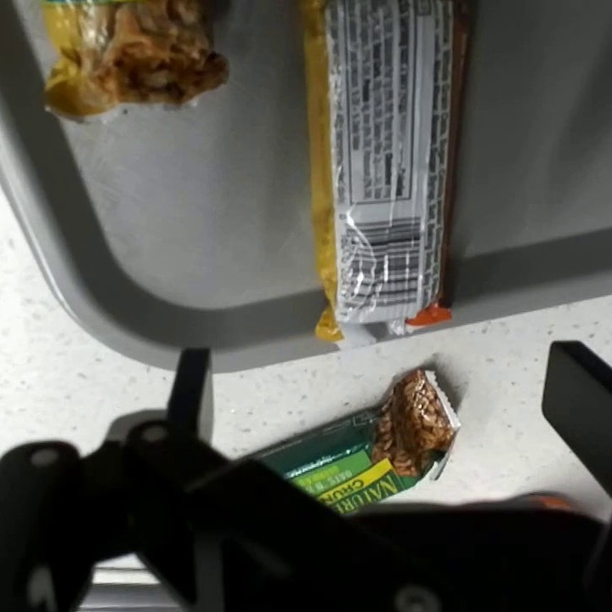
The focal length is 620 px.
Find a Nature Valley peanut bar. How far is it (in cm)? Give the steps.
Location: (353, 461)
Edge pixels: (346, 416), (388, 497)
Size in the image = sqrt((388 - 346)^2 + (497 - 416)^2) = 91 px
True size: about 4.2 cm
Depth = focal length * true size / size in the image = 620 * 4.2 / 91 = 28.6 cm
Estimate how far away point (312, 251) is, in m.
0.23
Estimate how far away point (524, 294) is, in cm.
22.8
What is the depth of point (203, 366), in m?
0.14
